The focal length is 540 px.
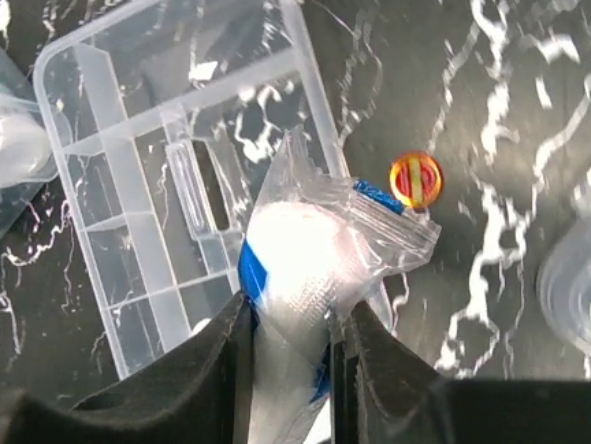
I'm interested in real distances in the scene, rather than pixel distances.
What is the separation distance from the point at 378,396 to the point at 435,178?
0.634 ft

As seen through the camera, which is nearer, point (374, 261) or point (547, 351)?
point (374, 261)

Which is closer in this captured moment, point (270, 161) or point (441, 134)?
point (441, 134)

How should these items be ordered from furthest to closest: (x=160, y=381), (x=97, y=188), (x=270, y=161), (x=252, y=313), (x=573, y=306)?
1. (x=97, y=188)
2. (x=270, y=161)
3. (x=573, y=306)
4. (x=252, y=313)
5. (x=160, y=381)

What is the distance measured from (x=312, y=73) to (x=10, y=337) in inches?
10.41

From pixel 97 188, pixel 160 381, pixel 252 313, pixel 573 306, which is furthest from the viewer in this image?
pixel 97 188

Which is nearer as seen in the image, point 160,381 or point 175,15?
point 160,381

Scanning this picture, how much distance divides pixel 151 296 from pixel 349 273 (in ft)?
0.72

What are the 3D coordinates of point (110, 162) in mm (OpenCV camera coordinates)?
(-107, -34, 319)

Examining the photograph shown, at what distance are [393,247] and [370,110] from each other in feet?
0.48

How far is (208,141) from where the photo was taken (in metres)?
0.30

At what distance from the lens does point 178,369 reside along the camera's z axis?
3.42 inches

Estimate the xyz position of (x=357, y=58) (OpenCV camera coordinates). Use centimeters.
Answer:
(3.1, -8.1, 26.7)

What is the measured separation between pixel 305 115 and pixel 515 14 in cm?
10.9

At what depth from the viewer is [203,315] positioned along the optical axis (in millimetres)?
307

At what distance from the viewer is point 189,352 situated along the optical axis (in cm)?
9.5

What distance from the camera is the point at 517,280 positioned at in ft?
0.81

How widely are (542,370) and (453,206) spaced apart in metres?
0.09

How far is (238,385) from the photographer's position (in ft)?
0.32

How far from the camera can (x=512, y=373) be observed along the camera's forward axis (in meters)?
0.25

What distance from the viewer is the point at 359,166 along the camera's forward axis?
270 millimetres

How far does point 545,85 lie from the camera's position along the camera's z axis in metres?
0.24

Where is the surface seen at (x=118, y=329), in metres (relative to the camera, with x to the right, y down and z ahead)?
(-0.106, 0.065, 0.327)
